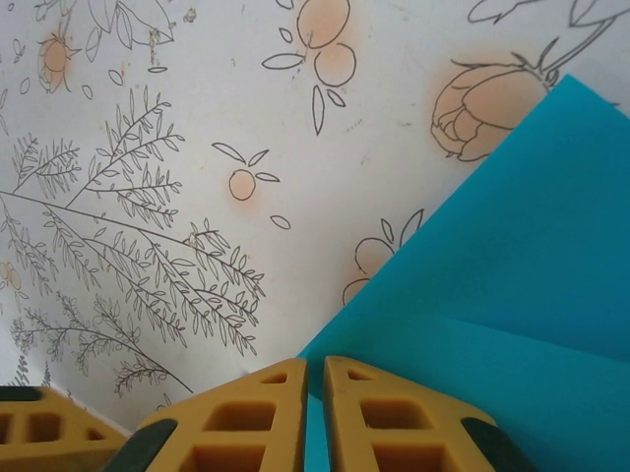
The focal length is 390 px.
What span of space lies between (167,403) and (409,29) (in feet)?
0.428

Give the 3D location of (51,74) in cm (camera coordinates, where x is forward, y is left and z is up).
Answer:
(13.4, 9.2, 5.6)

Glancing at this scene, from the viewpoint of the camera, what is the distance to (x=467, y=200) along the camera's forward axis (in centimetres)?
6.9

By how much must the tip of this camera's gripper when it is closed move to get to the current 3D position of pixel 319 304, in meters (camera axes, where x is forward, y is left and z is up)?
(-0.001, 0.000, 0.018)

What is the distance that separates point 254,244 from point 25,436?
93mm

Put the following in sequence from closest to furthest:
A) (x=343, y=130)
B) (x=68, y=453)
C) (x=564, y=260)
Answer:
(x=564, y=260) < (x=343, y=130) < (x=68, y=453)

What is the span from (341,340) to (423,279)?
0.082 ft

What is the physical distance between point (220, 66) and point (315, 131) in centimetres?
3.2

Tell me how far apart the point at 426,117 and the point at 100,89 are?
0.104 metres

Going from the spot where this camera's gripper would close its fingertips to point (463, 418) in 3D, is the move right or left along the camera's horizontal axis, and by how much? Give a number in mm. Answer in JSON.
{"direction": "right", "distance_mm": 24}

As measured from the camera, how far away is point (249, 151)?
96 millimetres

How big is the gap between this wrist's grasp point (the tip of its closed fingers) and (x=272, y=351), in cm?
1.5

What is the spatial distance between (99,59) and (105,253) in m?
0.063

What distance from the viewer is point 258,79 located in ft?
0.300

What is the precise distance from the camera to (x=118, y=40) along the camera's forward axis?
0.374 ft

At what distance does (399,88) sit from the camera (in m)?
0.075

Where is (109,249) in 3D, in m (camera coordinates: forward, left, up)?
(0.133, 0.071, -0.005)

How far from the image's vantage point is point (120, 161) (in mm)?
122

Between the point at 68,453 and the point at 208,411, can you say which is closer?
the point at 208,411

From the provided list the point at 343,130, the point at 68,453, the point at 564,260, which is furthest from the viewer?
the point at 68,453

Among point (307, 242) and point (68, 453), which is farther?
point (68, 453)

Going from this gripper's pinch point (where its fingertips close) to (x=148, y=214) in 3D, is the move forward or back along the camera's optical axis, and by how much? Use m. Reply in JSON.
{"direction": "forward", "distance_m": 0.026}

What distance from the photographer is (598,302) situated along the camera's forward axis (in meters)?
0.061

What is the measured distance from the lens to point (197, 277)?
4.43 inches

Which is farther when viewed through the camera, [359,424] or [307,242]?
[307,242]

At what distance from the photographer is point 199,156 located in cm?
10.5

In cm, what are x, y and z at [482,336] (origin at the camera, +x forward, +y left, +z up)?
(7.1, -3.1, -1.9)
